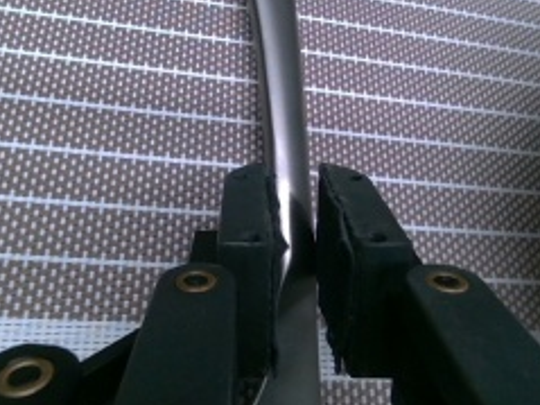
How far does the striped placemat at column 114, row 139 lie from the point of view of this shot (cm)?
11.3
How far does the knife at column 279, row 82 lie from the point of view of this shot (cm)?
10.8
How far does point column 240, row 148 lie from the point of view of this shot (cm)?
11.6
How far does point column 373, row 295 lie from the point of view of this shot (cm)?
7.6
